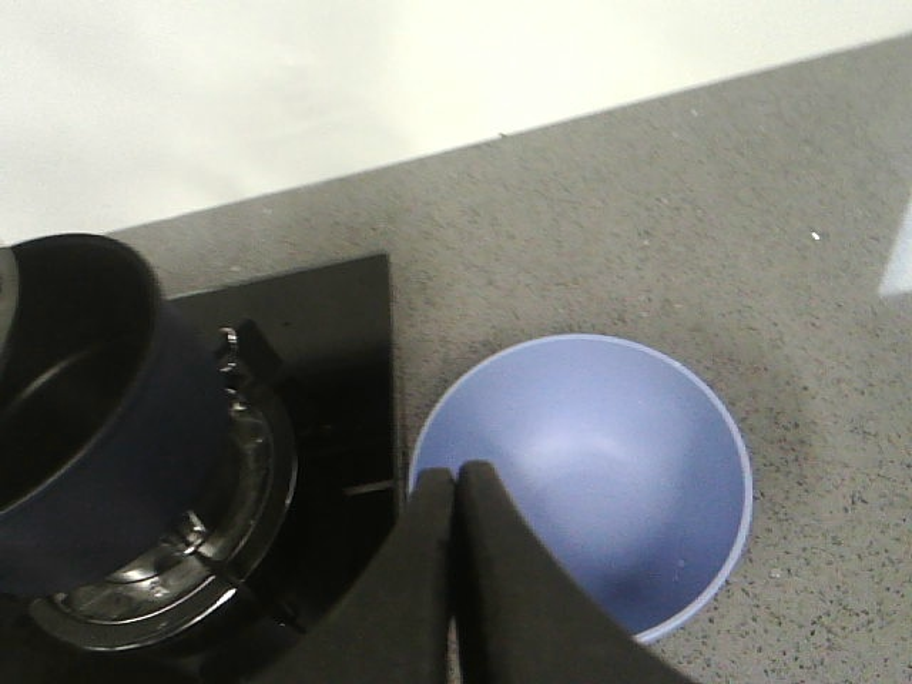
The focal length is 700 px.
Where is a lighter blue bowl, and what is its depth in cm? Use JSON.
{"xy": [619, 455], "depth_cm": 37.6}
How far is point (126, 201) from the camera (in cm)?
58.2
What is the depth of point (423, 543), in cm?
8.7
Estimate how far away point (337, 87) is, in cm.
53.2
